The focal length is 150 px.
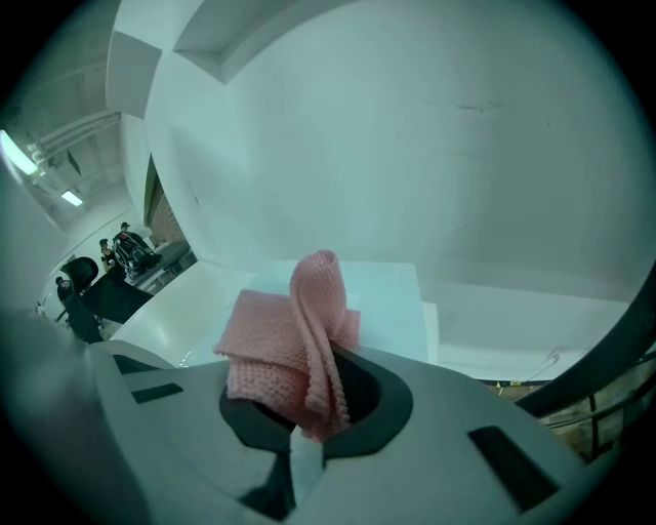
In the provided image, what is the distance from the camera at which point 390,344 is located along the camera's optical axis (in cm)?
12.1

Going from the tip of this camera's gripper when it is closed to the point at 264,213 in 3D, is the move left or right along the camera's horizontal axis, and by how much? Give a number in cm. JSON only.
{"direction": "left", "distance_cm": 19.3}

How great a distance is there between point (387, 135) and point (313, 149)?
16.5 centimetres

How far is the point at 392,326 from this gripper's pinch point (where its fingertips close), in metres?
0.075

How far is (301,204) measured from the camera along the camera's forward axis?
15.95 inches

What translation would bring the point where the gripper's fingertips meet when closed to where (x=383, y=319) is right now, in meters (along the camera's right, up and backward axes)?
(0.064, -0.002, -0.037)

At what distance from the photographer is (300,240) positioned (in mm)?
477

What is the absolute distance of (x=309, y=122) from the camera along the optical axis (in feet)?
0.882

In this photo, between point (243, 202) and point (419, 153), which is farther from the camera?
point (243, 202)

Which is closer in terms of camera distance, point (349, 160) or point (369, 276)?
point (369, 276)

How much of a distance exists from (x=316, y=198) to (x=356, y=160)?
0.449ft

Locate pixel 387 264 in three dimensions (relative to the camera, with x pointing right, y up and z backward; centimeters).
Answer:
(8.9, 0.0, -21.5)

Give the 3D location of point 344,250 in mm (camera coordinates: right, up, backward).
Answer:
(51, 37, -430)

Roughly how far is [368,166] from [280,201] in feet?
0.866

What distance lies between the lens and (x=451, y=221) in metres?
0.265

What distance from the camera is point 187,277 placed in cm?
46.2

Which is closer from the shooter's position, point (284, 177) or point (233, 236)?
point (284, 177)

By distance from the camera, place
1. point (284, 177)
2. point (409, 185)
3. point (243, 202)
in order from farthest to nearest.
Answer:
point (243, 202) > point (284, 177) > point (409, 185)

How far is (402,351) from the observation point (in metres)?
0.113

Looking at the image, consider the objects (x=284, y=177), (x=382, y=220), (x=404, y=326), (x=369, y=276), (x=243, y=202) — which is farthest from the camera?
(x=243, y=202)

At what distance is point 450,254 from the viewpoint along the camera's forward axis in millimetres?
302

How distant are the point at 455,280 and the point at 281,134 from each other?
571 millimetres

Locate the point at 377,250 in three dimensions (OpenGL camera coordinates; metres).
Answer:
(0.131, 0.034, -0.385)

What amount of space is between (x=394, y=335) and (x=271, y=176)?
0.463 meters

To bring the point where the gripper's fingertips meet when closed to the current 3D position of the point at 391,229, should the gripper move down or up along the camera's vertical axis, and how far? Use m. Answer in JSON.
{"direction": "up", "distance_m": 0.134}

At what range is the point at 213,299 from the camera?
1.154 feet

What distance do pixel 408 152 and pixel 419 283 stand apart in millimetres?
317
